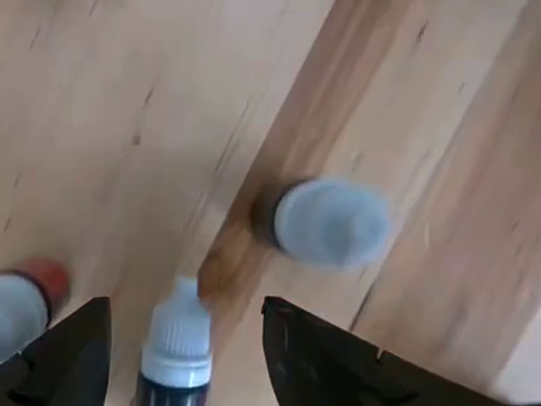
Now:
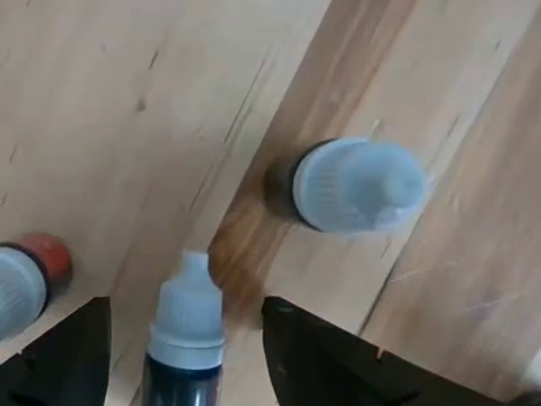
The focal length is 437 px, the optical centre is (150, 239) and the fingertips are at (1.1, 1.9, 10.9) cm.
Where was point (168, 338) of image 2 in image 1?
[160, 358]
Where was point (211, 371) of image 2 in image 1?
[200, 389]
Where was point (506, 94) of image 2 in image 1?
[471, 132]
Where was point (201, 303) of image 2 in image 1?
[191, 325]
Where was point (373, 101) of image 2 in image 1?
[351, 136]
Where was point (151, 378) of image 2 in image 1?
[143, 395]
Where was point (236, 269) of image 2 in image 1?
[223, 292]
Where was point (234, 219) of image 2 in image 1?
[223, 244]
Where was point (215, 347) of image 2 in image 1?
[203, 366]
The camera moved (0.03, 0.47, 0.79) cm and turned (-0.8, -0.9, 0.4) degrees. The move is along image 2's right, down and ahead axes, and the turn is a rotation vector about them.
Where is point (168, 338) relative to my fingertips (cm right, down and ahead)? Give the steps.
In image 1: (160, 358)
Lens distortion: small, but the shift is too small to rely on once the turn is undone
Depth: about 9.8 cm
Right of the camera = (x - centre x) * depth / focal length = (168 - 150) * 9.8 / 437 = 0.4 cm
Down from the camera = (y - centre y) * depth / focal length = (338 - 239) * 9.8 / 437 = 2.2 cm
From the fingertips = (right, down, depth) - fingertips = (0.4, 2.2, 9.8) - (1.1, 1.9, 10.9) = (-0.7, 0.3, -1.1) cm
Between the fingers? yes
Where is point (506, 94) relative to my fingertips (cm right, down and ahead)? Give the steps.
In image 1: (471, 132)
Lens distortion: small
Corrected for the turn = (471, 132) rotated by (0.8, 0.9, -0.4) degrees = (482, 122)
Parallax in y = 122 - 94 = 28 px
Pixels from centre = 122 - 239 = -117 px
Depth = (focal length * move down - pixels from centre * move ahead) / parallax = (437 * 0.47 - (-117) * 0.79) / 28 = (205.39 - (-92.43)) / 28 = 297.82 / 28 = 10.6 cm
Right of the camera: about 8.8 cm
Down from the camera: about -3.6 cm
From the fingertips = (right, down, depth) - fingertips = (8.8, -3.6, 10.6) - (1.1, 1.9, 10.9) = (7.7, -5.5, -0.3) cm
Between the fingers? no
